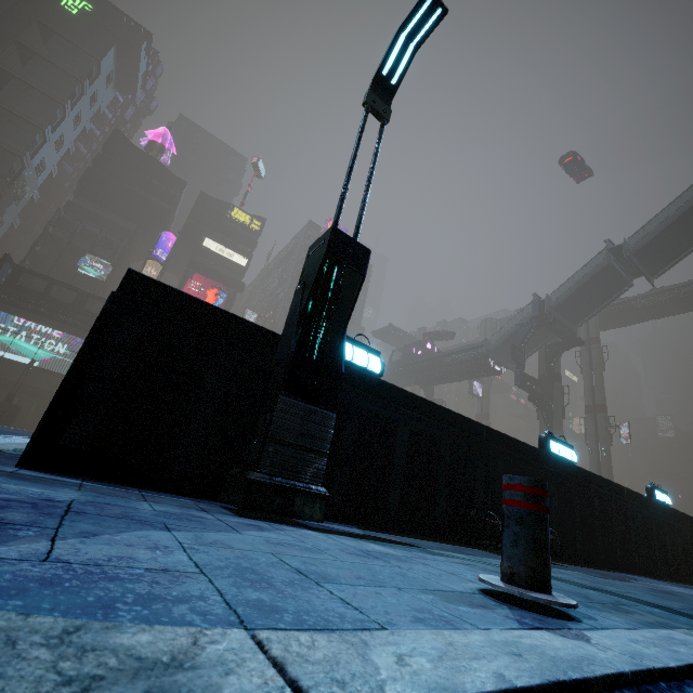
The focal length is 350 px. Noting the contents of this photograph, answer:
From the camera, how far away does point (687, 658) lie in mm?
1259

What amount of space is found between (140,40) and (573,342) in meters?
88.6

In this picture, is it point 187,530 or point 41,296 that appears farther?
point 41,296

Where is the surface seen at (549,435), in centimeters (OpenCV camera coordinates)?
(445, 196, 759)

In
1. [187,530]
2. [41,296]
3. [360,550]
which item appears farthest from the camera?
[41,296]

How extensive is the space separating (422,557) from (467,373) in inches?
1554

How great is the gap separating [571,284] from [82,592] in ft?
128

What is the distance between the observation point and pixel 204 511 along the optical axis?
255cm

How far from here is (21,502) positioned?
4.99ft

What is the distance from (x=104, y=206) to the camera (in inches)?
2042

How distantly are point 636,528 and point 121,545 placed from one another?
11.6 metres

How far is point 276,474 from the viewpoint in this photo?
2.98 meters

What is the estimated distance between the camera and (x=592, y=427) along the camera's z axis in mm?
40812

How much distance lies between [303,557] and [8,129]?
3022 inches

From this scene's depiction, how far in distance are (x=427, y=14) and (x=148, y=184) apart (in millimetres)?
63534

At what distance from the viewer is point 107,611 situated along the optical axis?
0.71 metres

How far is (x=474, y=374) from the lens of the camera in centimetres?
3962

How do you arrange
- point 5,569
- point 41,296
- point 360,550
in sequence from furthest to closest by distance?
point 41,296, point 360,550, point 5,569

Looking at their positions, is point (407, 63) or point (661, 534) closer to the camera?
point (407, 63)

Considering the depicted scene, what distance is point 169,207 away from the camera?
5772 cm

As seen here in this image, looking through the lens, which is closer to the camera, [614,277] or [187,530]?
[187,530]

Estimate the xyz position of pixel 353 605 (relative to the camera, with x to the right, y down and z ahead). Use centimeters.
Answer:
(2, 82, 110)

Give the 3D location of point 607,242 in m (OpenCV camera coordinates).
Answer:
(22.91, -9.16, 30.36)
